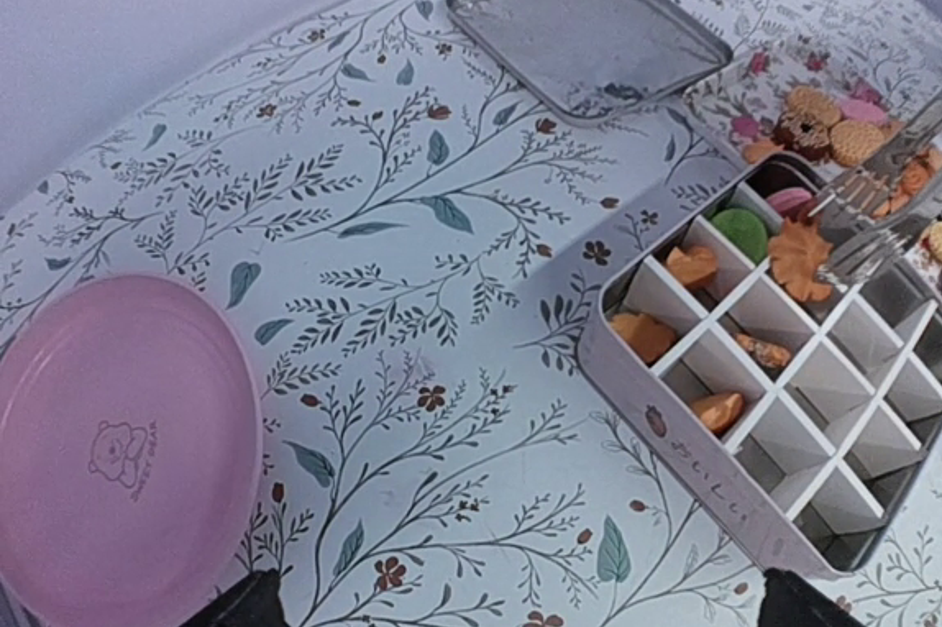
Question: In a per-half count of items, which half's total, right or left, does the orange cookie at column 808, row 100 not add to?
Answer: Left

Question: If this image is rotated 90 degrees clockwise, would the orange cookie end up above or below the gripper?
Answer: Below

